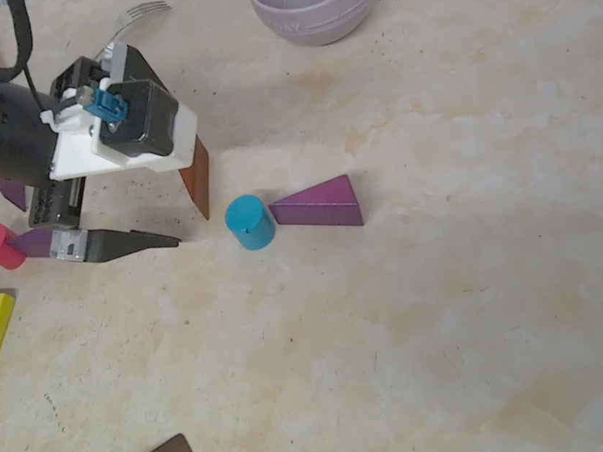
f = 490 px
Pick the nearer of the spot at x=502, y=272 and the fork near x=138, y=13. spot at x=502, y=272
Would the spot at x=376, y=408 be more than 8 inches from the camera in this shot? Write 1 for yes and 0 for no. 1
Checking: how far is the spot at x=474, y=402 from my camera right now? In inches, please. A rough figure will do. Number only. 11
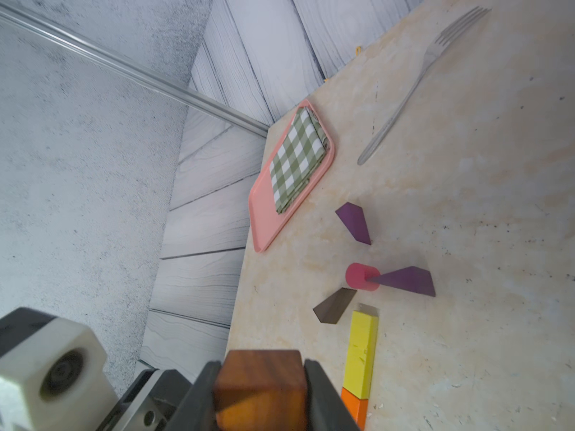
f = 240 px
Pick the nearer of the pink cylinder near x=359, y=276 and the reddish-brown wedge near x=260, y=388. reddish-brown wedge
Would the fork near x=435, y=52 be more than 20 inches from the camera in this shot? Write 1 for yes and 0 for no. 0
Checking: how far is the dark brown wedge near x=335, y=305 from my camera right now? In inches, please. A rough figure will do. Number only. 13
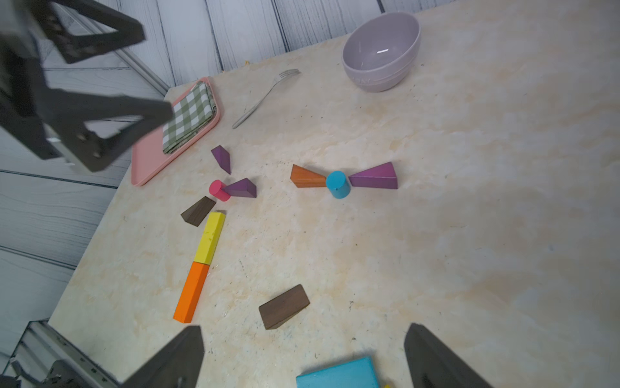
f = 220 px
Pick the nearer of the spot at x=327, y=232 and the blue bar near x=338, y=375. blue bar near x=338, y=375
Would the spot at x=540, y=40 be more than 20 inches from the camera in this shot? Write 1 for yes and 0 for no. 0
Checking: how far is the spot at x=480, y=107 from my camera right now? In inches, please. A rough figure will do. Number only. 11
